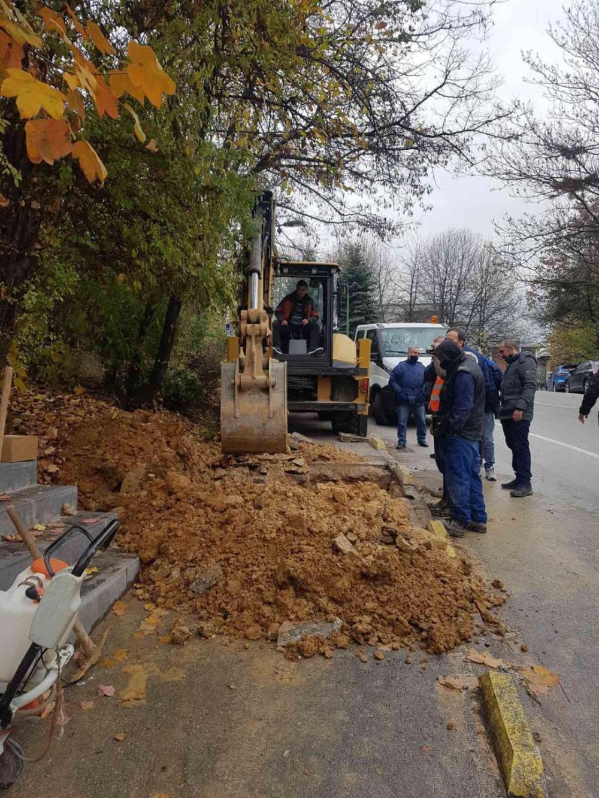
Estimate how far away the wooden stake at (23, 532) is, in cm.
212.1
